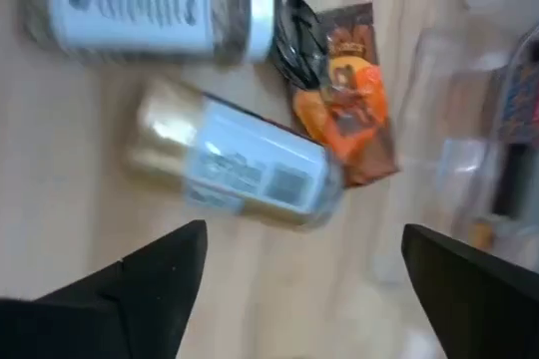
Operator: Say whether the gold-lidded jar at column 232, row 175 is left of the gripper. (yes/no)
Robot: yes
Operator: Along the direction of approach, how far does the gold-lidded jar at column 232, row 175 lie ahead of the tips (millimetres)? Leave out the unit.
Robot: 54
